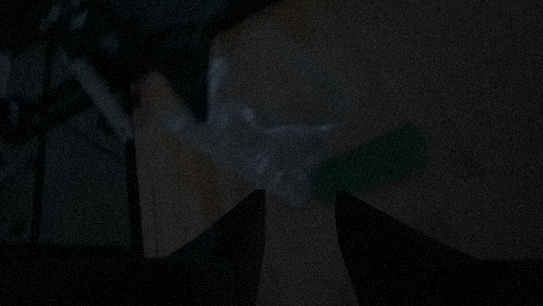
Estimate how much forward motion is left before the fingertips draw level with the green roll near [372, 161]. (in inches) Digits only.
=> 6.7
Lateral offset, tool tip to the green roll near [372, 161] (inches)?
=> 3.5 right
